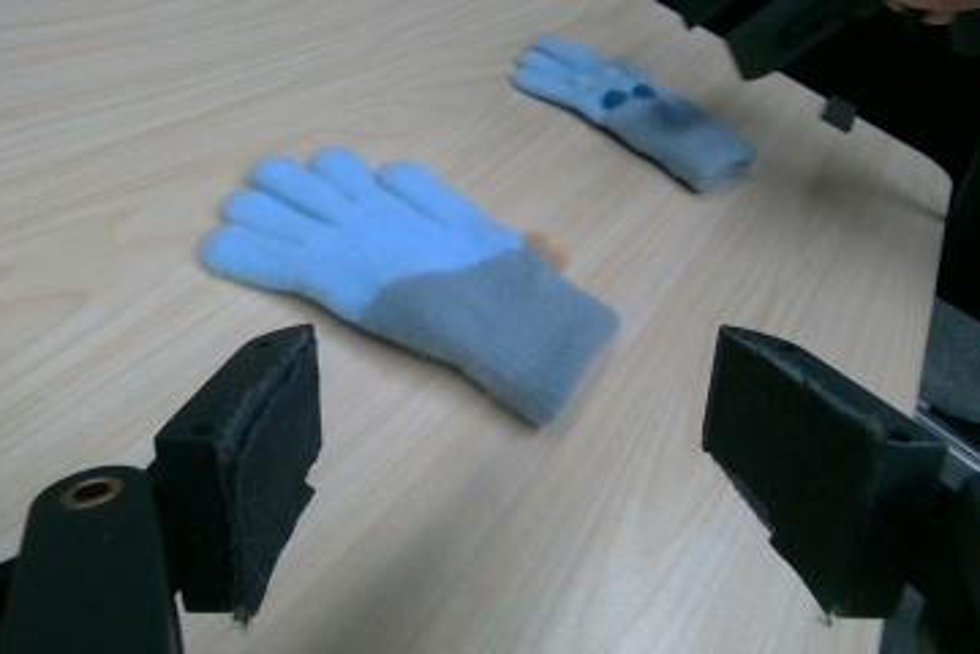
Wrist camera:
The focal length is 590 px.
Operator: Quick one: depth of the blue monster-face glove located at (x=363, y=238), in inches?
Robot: Around 7.8 inches.
